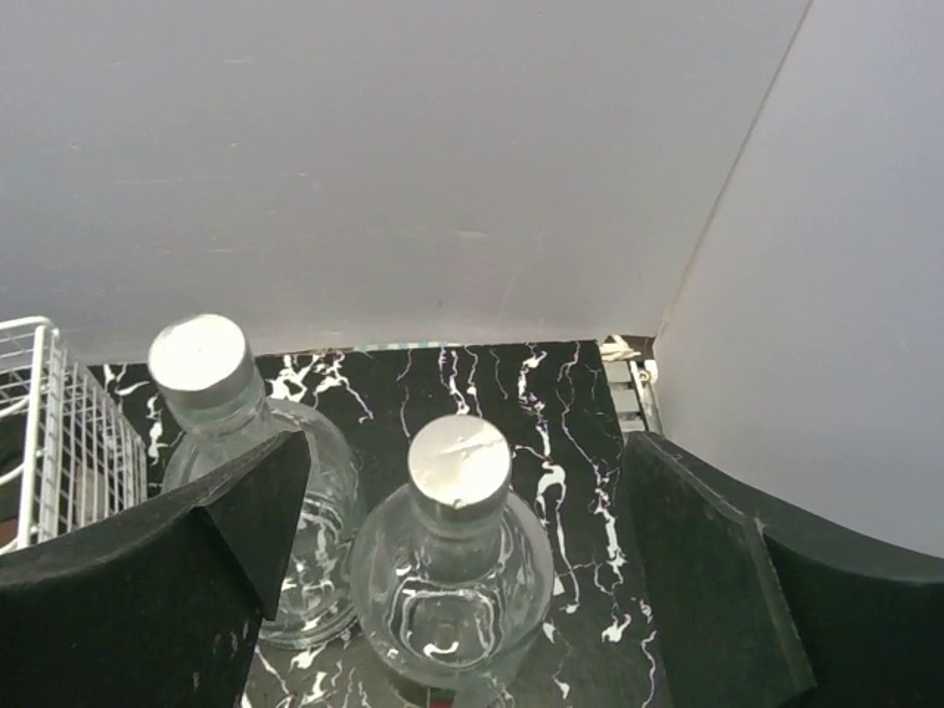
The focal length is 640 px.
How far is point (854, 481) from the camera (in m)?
0.291
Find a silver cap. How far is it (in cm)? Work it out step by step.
Position in the image: (199, 362)
Opposite edges: (155, 381), (247, 345)
Apparent size = sqrt((247 - 155)^2 + (381 - 345)^2) = 99 px
Actual size ≈ 3.1 cm
Distance = focal length * actual size / apparent size = 640 * 3.1 / 99 = 20.0 cm
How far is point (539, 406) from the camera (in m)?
0.495
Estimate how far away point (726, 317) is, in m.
0.415
